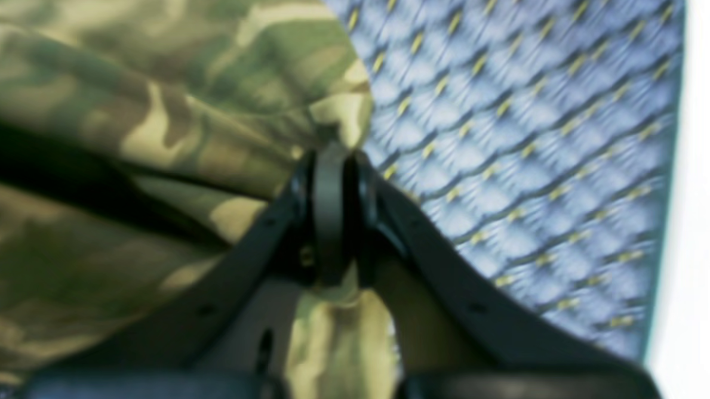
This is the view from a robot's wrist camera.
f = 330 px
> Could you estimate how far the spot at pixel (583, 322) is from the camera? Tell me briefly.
About 7.7 inches.
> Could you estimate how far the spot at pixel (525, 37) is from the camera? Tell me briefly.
About 8.0 inches.
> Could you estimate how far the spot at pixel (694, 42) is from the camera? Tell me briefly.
About 8.9 inches.
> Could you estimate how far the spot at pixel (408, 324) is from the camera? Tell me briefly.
About 3.1 inches.
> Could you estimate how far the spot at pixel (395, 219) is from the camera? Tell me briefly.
About 3.3 inches.
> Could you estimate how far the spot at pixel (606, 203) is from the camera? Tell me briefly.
About 8.1 inches.
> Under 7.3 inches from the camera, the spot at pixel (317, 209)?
Yes.
